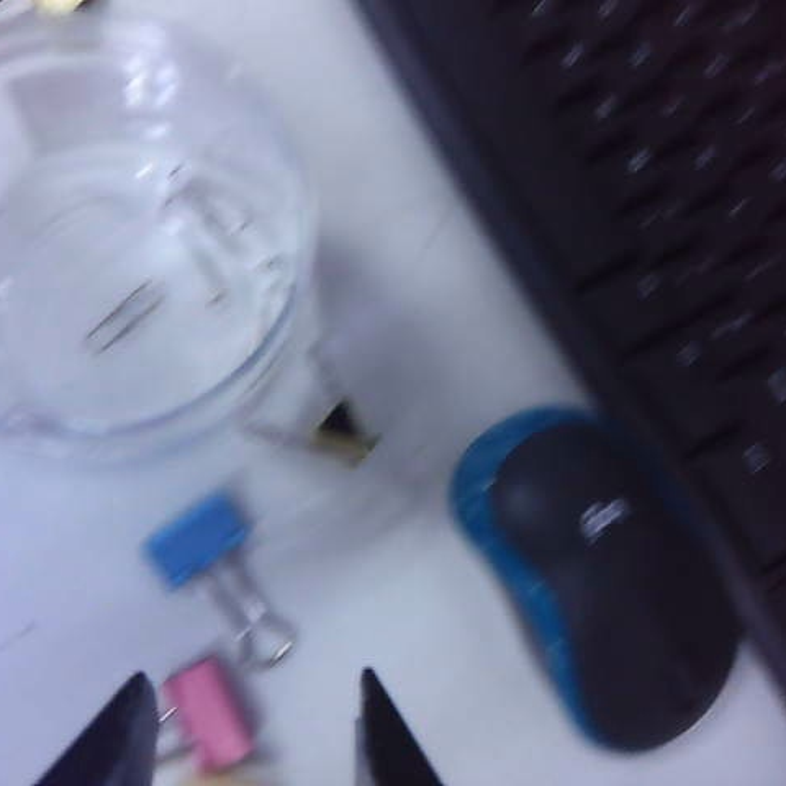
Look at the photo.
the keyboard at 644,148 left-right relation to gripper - Right.
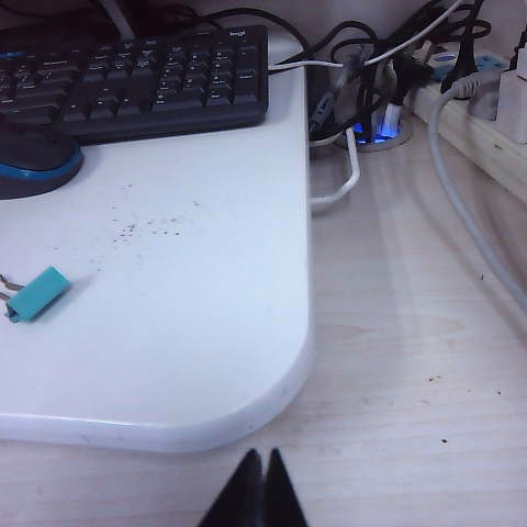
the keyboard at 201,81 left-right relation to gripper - Left.
